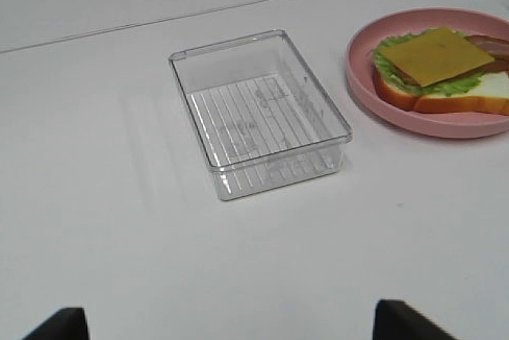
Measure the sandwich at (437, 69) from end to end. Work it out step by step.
True size: about 13.4 cm
Edges: (373, 68), (507, 72)
Apparent size = sqrt((507 - 373)^2 + (72 - 68)^2) = 134 px
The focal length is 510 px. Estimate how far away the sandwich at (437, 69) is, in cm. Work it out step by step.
Depth = focal length * true size / apparent size = 510 * 13.4 / 134 = 51.0 cm
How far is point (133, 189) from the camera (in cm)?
49.5
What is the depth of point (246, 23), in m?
0.68
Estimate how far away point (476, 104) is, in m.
0.52
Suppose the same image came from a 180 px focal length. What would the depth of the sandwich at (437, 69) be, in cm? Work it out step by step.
Depth = focal length * true size / apparent size = 180 * 13.4 / 134 = 18.0 cm
